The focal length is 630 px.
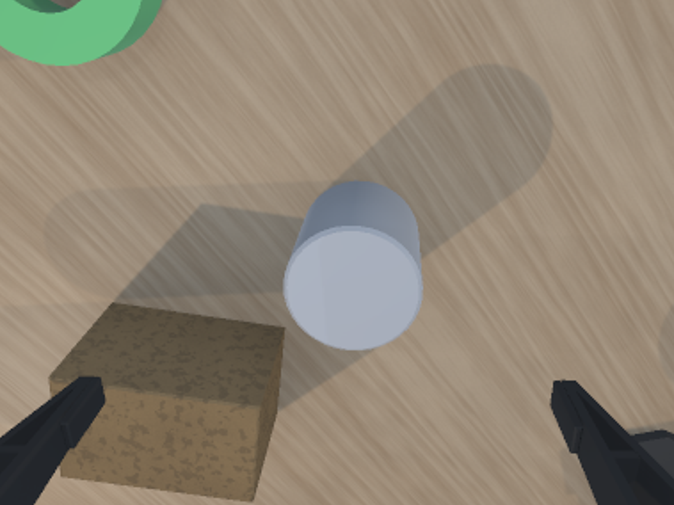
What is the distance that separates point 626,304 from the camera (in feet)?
0.780

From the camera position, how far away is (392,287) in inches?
7.54

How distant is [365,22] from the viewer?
208mm

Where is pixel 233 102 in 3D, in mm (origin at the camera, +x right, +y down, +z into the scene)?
(-34, -50, 221)

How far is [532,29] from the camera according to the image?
20.4cm

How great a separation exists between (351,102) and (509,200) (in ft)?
0.215

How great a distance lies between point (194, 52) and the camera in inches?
8.52

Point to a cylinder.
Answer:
(356, 267)

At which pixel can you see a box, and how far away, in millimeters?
(176, 400), 207 millimeters

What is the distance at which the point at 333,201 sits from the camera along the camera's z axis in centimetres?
21.1

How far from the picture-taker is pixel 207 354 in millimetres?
230

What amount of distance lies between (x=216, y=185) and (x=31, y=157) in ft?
0.217

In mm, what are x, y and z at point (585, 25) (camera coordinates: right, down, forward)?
(78, -71, 202)

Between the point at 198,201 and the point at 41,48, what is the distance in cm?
6.7

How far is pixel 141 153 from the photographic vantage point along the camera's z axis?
231 mm
